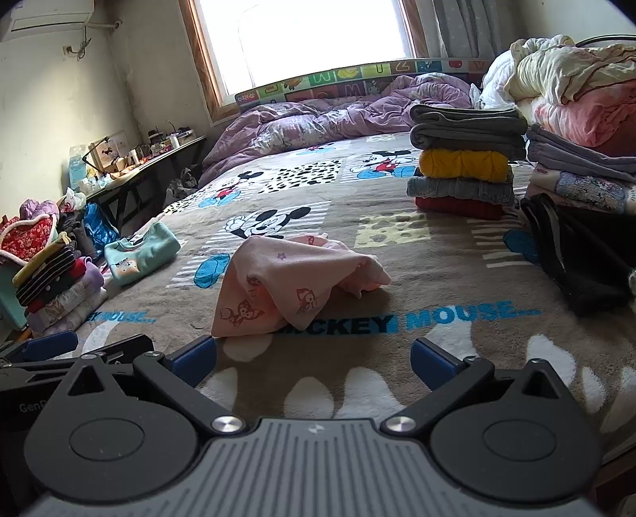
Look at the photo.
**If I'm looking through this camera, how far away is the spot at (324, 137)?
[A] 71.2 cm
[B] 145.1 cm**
B

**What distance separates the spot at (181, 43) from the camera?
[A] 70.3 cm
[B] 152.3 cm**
B

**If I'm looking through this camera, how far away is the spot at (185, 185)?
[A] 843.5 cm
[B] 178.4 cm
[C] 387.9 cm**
B

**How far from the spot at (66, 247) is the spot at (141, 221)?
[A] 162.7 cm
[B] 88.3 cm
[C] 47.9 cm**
A

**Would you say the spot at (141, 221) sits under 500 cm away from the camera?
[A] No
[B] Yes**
B

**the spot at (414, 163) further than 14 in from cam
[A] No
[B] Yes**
B

